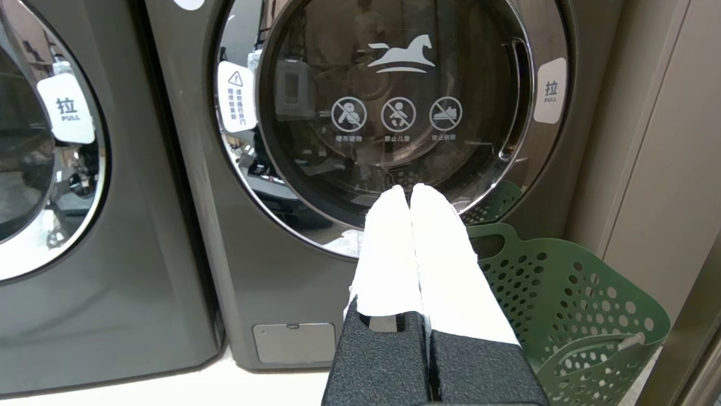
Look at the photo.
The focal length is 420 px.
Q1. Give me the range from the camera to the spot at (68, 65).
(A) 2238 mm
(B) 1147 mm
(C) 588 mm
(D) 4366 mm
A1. C

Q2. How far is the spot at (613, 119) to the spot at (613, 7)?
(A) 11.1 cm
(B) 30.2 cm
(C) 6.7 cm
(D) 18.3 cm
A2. D

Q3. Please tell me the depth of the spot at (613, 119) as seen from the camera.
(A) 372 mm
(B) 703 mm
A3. B

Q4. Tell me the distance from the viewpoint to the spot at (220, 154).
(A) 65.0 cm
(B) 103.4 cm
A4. A

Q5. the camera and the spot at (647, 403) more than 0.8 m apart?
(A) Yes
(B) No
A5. B

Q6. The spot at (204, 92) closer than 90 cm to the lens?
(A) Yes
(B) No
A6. A

